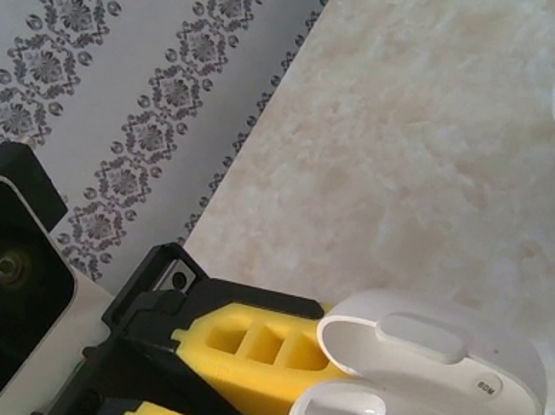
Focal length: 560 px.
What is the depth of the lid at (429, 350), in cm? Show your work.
True span ~ 4.2 cm
Edge pixels: (329, 312), (545, 395)
Span in pixels = sqrt((545 - 329)**2 + (395 - 312)**2) = 231 px
Distance from the camera = focal length * true span / span in pixels = 560 * 4.2 / 231 = 10.2 cm
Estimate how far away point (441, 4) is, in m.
0.519
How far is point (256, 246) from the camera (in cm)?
56.8
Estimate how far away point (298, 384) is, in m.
0.130
